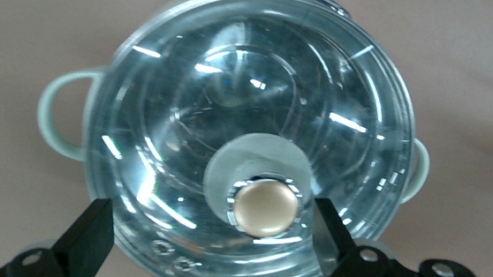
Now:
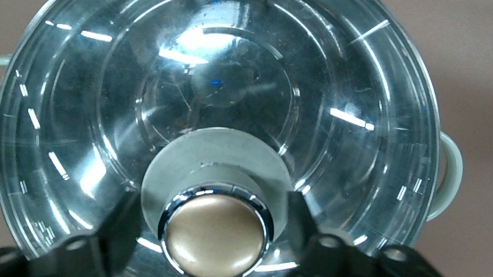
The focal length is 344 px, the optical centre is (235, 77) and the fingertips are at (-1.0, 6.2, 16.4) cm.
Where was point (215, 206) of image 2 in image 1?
[267, 188]
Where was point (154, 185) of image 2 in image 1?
[216, 173]
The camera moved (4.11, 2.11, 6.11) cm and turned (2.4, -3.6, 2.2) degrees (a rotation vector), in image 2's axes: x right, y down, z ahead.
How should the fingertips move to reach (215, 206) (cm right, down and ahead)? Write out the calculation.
In image 1: (267, 188)
Lens distortion: small
Corrected for the turn = (267, 188) rotated by (-2.4, 3.6, -2.2) degrees = (294, 203)
Disparity in x = 294 - 215 = 79 px
Pixels from centre = 294 - 235 = 59 px
Depth = (focal length * move right - pixels from centre * move ahead) / disparity = (344 * 4.11 - 59 * 6.11) / 79 = (1413.84 - 360.49) / 79 = 1053.35 / 79 = 13.3 cm
Right of the camera = (x - centre x) * depth / focal length = (215 - 235) * 13.3 / 344 = -0.8 cm
Down from the camera = (y - centre y) * depth / focal length = (206 - 77) * 13.3 / 344 = 5.0 cm
From the fingertips = (right, down, depth) - fingertips = (-0.8, 5.0, 13.3) - (-1.0, 6.2, 16.4) = (0.2, -1.2, -3.1) cm
Is that point where the fingertips would close? maybe
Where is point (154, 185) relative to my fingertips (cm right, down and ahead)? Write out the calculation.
In image 1: (216, 173)
Lens distortion: small
Corrected for the turn = (216, 173) rotated by (-2.4, 3.6, -2.2) degrees = (242, 189)
Disparity in x = 242 - 154 = 88 px
Pixels from centre = 242 - 235 = 7 px
Depth = (focal length * move right - pixels from centre * move ahead) / disparity = (344 * 4.11 - 7 * 6.11) / 88 = (1413.84 - 42.77) / 88 = 1371.07 / 88 = 15.6 cm
Right of the camera = (x - centre x) * depth / focal length = (154 - 235) * 15.6 / 344 = -3.7 cm
Down from the camera = (y - centre y) * depth / focal length = (185 - 77) * 15.6 / 344 = 4.9 cm
From the fingertips = (right, down, depth) - fingertips = (-3.7, 4.9, 15.6) - (-1.0, 6.2, 16.4) = (-2.7, -1.3, -0.8) cm
Is that point where the fingertips would close? maybe
